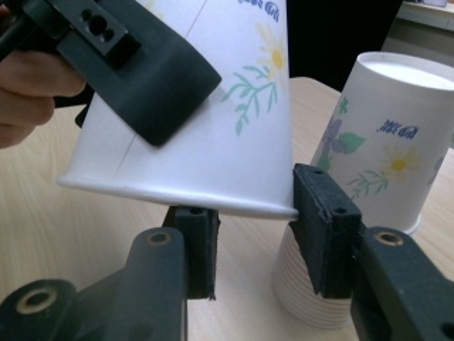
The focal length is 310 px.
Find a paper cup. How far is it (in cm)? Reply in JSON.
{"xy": [406, 95], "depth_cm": 12.9}
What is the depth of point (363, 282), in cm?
7.0
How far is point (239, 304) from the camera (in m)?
0.227
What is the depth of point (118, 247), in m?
0.258
